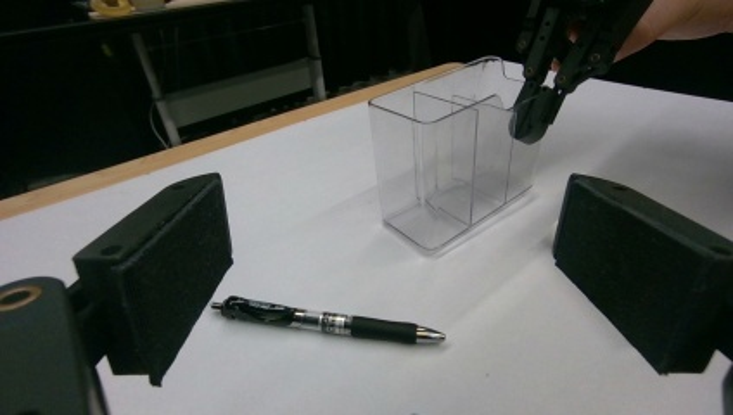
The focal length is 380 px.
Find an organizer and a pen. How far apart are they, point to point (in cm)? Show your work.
Organizer: pixel (453, 165), depth ~ 24.1 cm
Pen: pixel (241, 308), depth ~ 23.8 cm
Offset in the image plane ~ 16.3 cm
Depth offset = 24.1 - 23.8 = 0.3 cm
Total distance = sqrt(offset in the image plane**2 + depth offset**2) = sqrt(16.3**2 + 0.3**2) = 16.3 cm
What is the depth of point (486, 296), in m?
0.245
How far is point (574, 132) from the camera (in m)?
0.427
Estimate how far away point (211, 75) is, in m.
1.988
